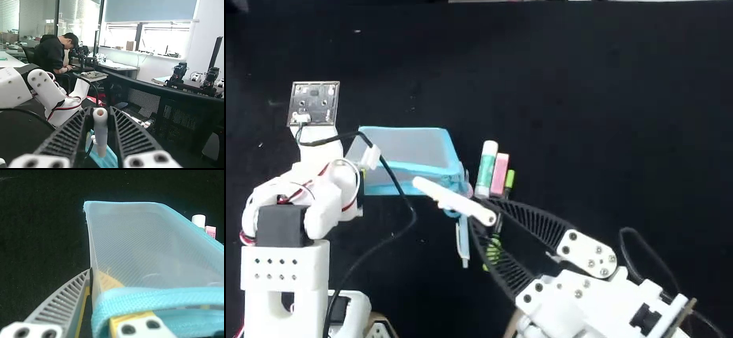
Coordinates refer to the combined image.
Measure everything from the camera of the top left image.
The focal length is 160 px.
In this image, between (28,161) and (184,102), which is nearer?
(28,161)

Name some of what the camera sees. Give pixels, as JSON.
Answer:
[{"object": "pouch", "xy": [105, 158]}, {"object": "white pen", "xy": [100, 134]}, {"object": "black mesh screen", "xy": [157, 105]}]

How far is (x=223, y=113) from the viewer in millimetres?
467

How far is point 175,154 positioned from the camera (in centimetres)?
49.1

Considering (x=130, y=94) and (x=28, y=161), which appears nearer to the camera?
(x=28, y=161)

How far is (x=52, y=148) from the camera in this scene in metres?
0.083

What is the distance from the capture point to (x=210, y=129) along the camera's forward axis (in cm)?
50.1

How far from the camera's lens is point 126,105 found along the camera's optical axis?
2.224 ft

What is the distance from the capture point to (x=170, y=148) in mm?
516

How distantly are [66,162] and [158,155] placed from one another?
0.044 m

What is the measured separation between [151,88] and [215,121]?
21.9cm

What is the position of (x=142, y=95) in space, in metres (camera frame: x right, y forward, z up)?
(0.126, 0.613, -0.049)

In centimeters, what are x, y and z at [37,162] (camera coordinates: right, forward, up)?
(-3.3, 7.2, -3.6)

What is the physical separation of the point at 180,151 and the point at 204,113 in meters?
0.140

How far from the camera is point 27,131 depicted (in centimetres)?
51.1

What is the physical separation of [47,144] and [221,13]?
2479mm

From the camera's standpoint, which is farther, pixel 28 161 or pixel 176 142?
pixel 176 142

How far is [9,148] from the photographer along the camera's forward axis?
42.7 centimetres
